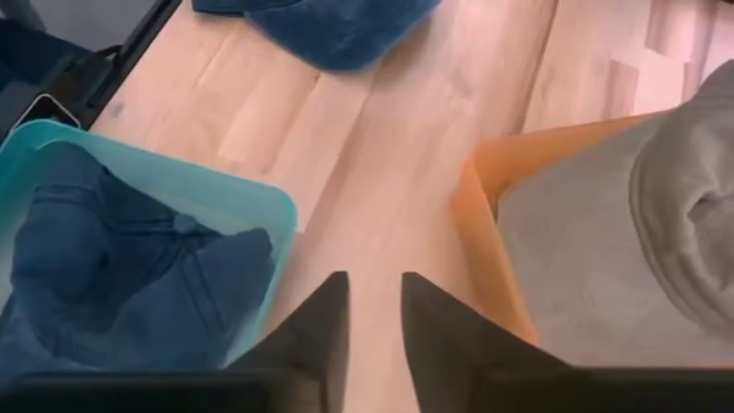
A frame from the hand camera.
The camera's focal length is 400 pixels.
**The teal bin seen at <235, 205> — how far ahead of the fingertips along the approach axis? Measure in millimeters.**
Roughly 162 millimeters ahead of the tips.

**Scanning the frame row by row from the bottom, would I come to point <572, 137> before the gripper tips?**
No.

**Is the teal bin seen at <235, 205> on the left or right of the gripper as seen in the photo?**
It's left for the teal bin seen at <235, 205>.

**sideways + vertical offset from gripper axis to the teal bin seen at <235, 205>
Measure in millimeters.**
Move 85 millimeters to the left and 30 millimeters down.

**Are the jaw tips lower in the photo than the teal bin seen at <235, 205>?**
Yes.

